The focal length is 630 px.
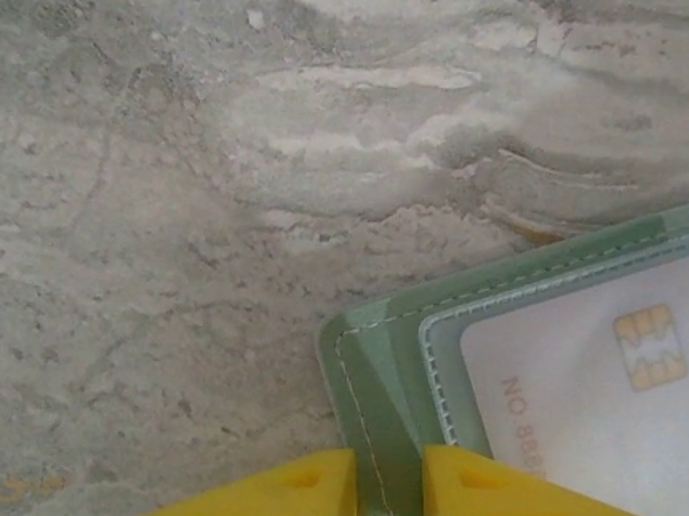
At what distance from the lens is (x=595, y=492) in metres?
0.091

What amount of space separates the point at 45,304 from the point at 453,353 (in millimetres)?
59

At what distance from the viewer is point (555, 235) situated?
0.099 meters

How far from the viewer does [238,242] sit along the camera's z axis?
0.094 meters

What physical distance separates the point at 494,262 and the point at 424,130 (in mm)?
24

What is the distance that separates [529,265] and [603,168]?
0.021m

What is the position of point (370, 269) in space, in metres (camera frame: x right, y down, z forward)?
(0.004, 0.002, 0.096)

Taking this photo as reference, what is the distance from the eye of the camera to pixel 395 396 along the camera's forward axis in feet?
0.307

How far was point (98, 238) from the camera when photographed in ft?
0.303

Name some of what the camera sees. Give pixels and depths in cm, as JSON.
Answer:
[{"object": "pale credit card", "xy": [659, 422], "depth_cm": 9.0}, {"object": "sage-green card holder", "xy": [395, 374], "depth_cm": 9.3}]

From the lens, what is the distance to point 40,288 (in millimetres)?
92

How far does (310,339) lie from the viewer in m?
0.095

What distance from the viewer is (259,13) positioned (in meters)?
0.095

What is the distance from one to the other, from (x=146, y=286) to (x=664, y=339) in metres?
0.077

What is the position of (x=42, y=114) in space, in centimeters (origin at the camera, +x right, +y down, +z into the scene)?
(-4.3, -2.1, 9.2)
